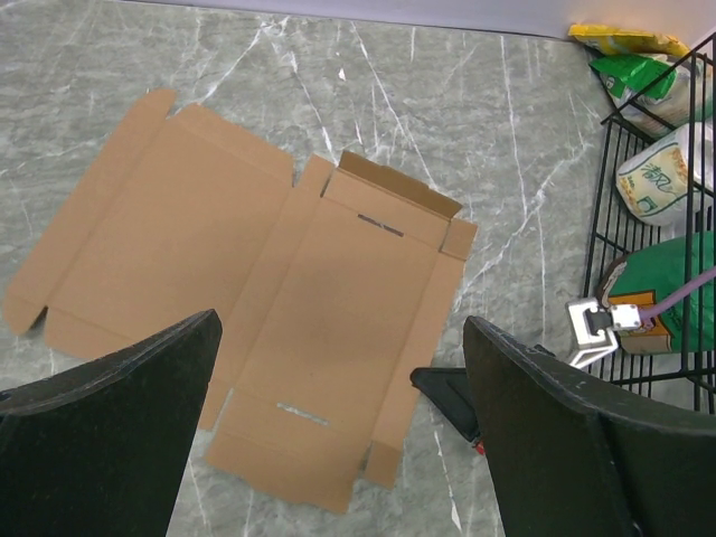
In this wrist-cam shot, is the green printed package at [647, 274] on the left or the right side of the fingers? Right
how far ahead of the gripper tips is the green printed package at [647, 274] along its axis 20.5 cm
